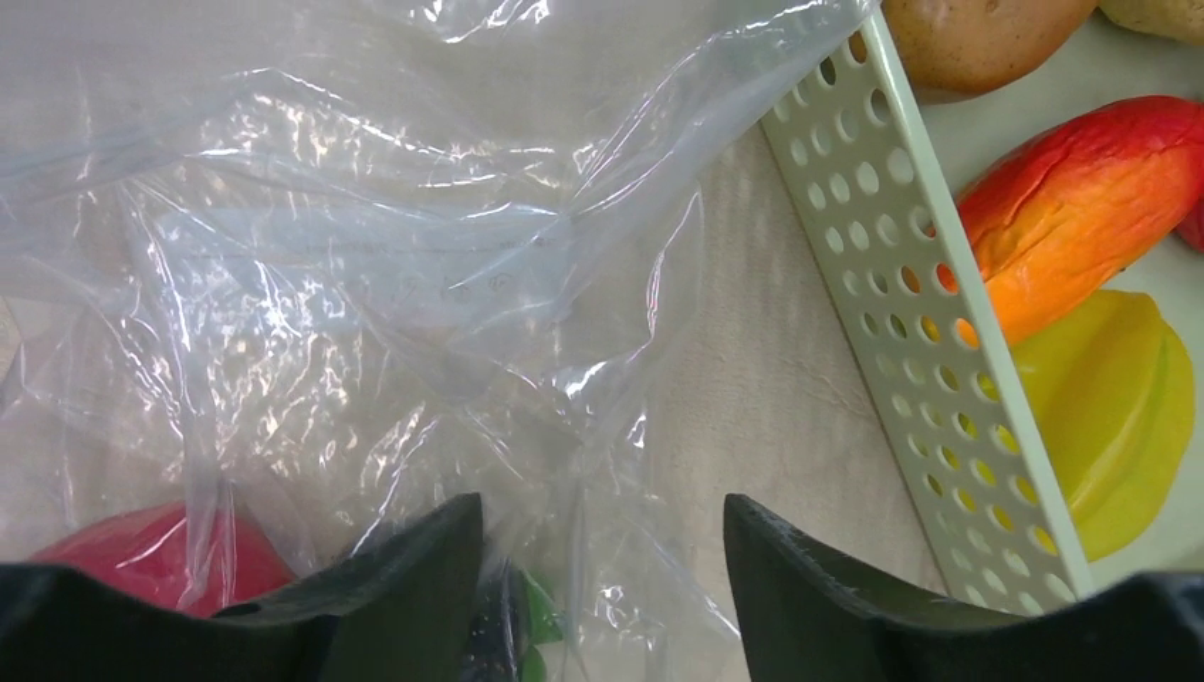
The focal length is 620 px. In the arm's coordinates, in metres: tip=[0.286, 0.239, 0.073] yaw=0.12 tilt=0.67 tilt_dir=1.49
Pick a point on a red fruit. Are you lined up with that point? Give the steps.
Red fruit: pixel (127, 550)
Where the gripper would land if lowered vertically: (574, 439)
Offset right in the image ≈ -0.113 m
Offset up in the image ≈ -0.013 m
Image right, in the arm's axes = (cos(yaw), sin(yaw)) = (cos(0.12), sin(0.12)) = (0.993, 0.120)
Image up, in the arm's axes = (-sin(yaw), cos(yaw)) = (-0.120, 0.993)
Move = offset right * image right + offset up * image up = -0.113 * (0.993, 0.120) + (-0.013) * (-0.120, 0.993) = (-0.111, -0.026) m
New position = tip + move = (0.286, 0.239) + (-0.111, -0.026) = (0.175, 0.213) m
Length of the move = sqrt((-0.111)^2 + (-0.026)^2) = 0.114 m
Lined up (within 0.02 m)? 0.114 >= 0.02, so no
